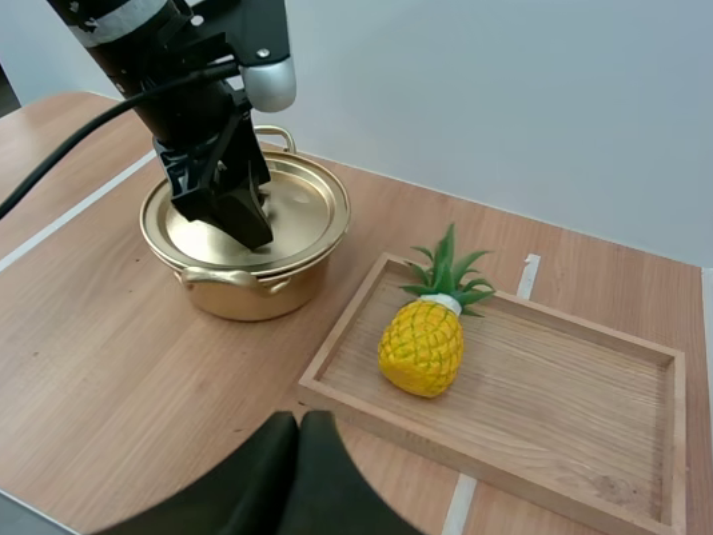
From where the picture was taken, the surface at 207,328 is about 430 mm away.
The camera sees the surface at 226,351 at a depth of 414 mm.
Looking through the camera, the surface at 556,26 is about 434 mm away.
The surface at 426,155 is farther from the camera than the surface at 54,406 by 193 mm.
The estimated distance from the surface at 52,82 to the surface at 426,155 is 551 mm.
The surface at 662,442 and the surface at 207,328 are 358 mm apart.
